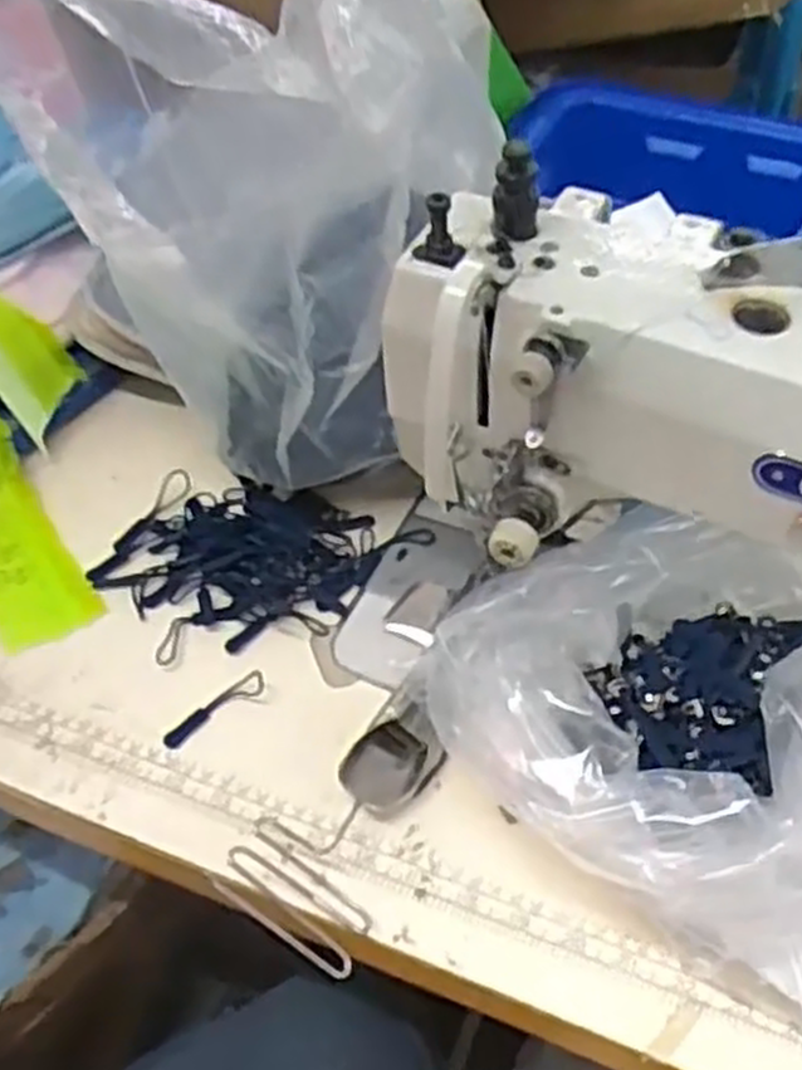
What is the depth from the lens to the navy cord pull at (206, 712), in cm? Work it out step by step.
Opposite edges: (163, 745), (264, 679)
True span parallel to the image plane ≈ 6.2 cm
Span in pixels = sqrt((264 - 163)^2 + (745 - 679)^2) = 121 px
Focal length ≈ 990 px
Depth = focal length * true span / span in pixels = 990 * 6.2 / 121 = 50.7 cm
